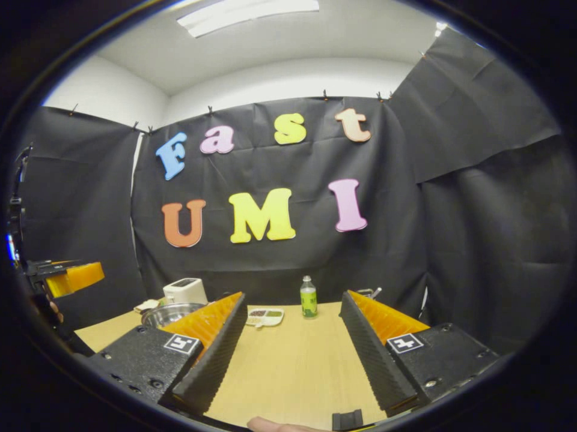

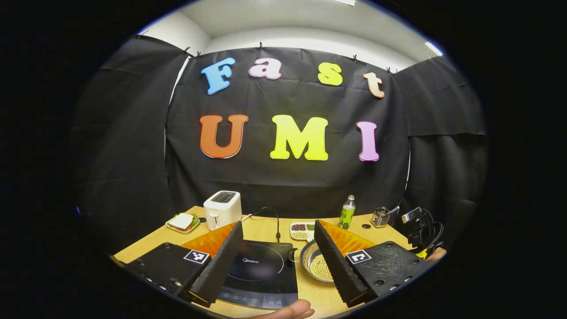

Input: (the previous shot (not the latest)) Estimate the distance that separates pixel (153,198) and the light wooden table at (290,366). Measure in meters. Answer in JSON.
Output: {"answer_m": 1.263}
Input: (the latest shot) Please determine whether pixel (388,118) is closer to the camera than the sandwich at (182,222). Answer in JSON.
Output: {"answer": false}
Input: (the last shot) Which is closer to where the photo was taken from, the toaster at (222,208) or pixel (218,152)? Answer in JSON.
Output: {"answer": "toaster at (222,208)"}
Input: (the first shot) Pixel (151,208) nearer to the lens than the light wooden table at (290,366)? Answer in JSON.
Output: {"answer": false}
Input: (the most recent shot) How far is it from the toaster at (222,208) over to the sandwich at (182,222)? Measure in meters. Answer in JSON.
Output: {"answer_m": 0.219}
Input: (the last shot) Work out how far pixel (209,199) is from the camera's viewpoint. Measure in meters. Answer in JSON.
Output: {"answer_m": 0.513}
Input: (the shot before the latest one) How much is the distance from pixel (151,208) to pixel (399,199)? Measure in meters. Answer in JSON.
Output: {"answer_m": 1.510}
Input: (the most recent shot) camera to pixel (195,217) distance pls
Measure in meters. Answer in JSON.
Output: {"answer_m": 0.506}
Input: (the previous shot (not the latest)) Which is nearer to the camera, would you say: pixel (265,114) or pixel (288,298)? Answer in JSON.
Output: {"answer": "pixel (288,298)"}
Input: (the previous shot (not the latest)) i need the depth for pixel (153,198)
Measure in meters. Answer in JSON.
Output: {"answer_m": 1.033}
